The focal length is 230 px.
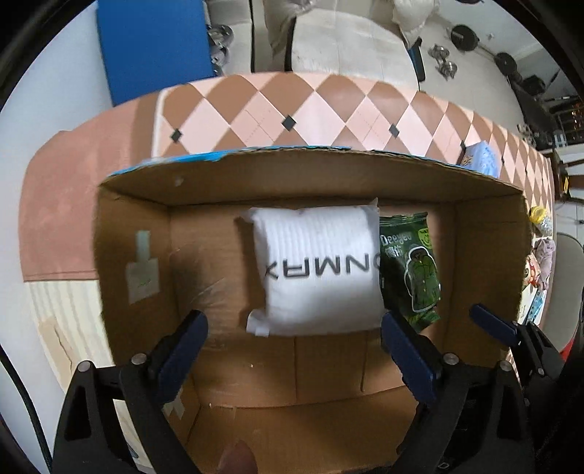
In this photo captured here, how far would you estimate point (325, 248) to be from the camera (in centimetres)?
14.5

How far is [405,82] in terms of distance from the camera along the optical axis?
1.707 ft

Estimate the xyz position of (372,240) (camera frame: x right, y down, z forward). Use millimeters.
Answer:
(54, -4, 146)

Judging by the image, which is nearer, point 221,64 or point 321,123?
point 321,123

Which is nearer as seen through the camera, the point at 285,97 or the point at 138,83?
the point at 285,97

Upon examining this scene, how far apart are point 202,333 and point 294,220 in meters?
0.091

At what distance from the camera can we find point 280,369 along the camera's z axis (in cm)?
19.1

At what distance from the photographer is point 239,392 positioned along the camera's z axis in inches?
7.52

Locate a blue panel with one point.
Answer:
[153, 47]

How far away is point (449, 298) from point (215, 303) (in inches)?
9.72

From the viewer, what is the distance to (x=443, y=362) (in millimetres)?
61

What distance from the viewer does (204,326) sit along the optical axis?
0.103m

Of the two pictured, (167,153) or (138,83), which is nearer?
(167,153)

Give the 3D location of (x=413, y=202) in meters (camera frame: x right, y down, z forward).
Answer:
(0.114, -0.042, 0.187)

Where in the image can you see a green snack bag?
(412, 266)

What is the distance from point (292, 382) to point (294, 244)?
145mm

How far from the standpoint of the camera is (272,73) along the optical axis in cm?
21.2

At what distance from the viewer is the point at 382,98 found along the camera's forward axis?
22.5 cm

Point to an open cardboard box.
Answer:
[314, 175]

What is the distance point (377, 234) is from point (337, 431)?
0.180 m
